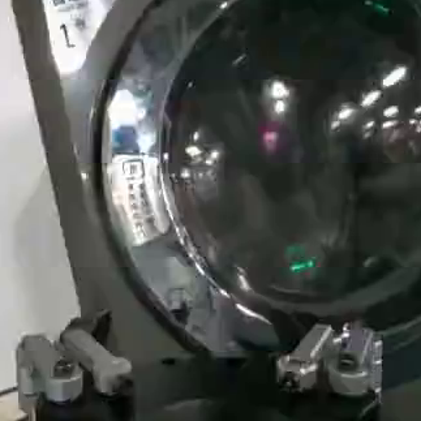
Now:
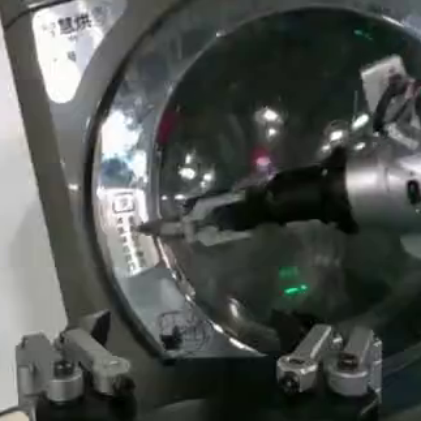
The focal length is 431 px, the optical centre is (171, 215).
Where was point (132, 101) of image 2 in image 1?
[142, 67]
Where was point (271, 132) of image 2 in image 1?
[280, 107]
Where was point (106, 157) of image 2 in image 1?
[116, 124]
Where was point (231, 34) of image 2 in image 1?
[243, 0]
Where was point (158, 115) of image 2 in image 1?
[169, 82]
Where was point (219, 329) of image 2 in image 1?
[228, 296]
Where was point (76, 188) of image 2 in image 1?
[85, 157]
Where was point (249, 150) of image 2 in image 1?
[259, 120]
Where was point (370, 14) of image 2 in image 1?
out of view
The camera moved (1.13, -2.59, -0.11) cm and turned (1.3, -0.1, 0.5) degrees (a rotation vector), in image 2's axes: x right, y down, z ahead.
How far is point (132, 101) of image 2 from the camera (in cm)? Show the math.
Match in image 1: (142, 67)
Lens distortion: small
Corrected for the turn = (142, 67) rotated by (-1.3, 0.1, -0.5) degrees = (142, 78)
Disparity in y = 78 - 101 = -23 px
Pixels from centre = 78 - 215 = -137 px
Depth = (focal length * move down - pixels from centre * move ahead) / disparity = (431 * (-2.59) - (-137) * (-0.11)) / (-23) = (-1116.29 - 15.07) / (-23) = -1131.36 / (-23) = 49.2 cm
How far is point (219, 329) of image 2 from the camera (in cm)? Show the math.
Match in image 1: (228, 296)
Lens distortion: small
Corrected for the turn = (228, 296) rotated by (-1.3, 0.1, -0.5) degrees = (230, 306)
Disparity in y = 306 - 329 = -23 px
Pixels from centre = 306 - 215 = 91 px
Depth = (focal length * move down - pixels from centre * move ahead) / disparity = (431 * (-2.59) - 91 * (-0.11)) / (-23) = (-1116.29 - (-10.01)) / (-23) = -1106.28 / (-23) = 48.1 cm
